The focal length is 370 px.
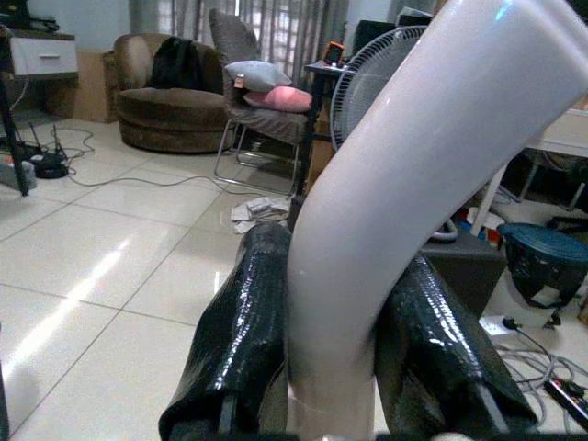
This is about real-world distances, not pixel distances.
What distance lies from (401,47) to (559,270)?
0.77m

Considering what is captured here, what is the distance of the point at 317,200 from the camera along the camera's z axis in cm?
6.9

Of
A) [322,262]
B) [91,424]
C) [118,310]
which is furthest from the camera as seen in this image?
[118,310]

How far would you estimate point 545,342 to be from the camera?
1134 mm

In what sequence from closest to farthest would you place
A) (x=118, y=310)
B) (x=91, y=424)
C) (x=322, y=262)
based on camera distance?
(x=322, y=262)
(x=91, y=424)
(x=118, y=310)

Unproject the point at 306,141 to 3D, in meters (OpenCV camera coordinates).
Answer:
(0.044, -0.253, 1.259)

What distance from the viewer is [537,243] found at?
1.11 meters

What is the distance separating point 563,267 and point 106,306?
128.1 centimetres

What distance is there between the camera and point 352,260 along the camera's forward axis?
0.06 m

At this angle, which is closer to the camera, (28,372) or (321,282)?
(321,282)

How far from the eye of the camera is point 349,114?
36.15 inches

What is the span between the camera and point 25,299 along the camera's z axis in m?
0.98

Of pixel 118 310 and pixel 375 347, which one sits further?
pixel 118 310

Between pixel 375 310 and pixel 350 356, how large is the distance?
1.2 centimetres

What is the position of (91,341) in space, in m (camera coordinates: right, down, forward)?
(-0.489, 0.301, 0.897)

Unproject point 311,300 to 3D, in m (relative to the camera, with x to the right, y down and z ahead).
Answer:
(0.003, 0.015, 0.068)

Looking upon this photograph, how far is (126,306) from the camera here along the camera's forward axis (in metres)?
1.01

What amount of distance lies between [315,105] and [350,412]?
1.20 m

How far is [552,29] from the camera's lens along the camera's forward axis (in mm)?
85

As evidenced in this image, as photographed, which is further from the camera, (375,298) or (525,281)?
(525,281)

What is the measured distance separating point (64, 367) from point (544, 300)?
1.30m

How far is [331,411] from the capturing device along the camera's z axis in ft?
0.27
